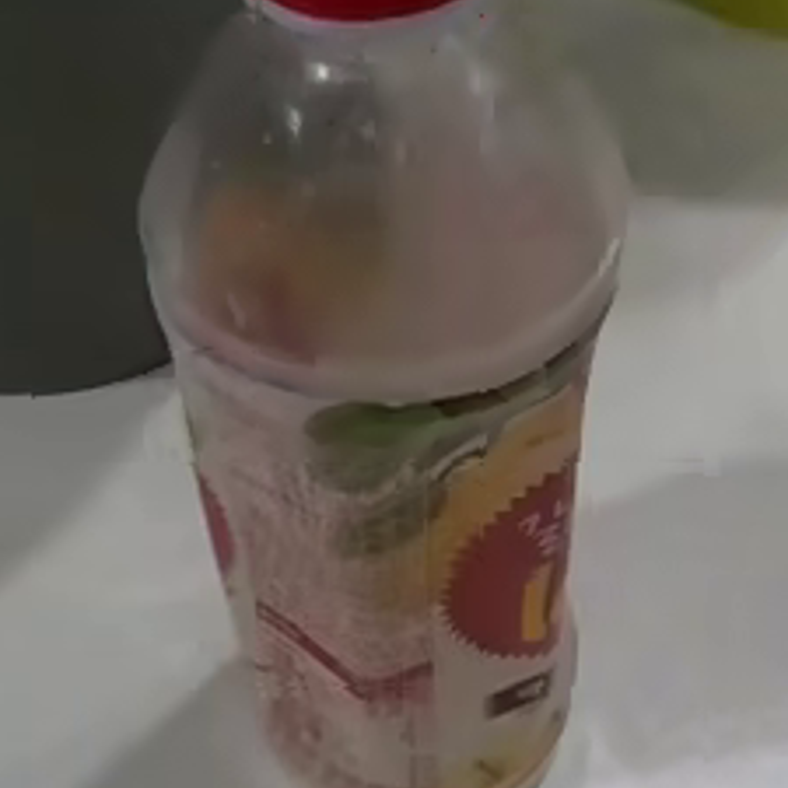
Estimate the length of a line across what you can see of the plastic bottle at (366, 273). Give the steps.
Real size ≈ 6.2 cm
Edge pixels: (146, 248), (609, 301)
Size in pixels = √((609 - 146)² + (301 - 248)²) = 466 px
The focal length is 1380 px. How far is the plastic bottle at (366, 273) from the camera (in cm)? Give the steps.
Distance = focal length × real size / size in pixels = 1380 × 6.2 / 466 = 18.4 cm
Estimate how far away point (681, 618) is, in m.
0.31
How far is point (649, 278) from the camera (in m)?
0.38
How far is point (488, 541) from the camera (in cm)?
20.6
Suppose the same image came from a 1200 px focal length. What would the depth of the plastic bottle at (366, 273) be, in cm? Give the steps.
Distance = focal length × real size / size in pixels = 1200 × 6.2 / 466 = 16.0 cm
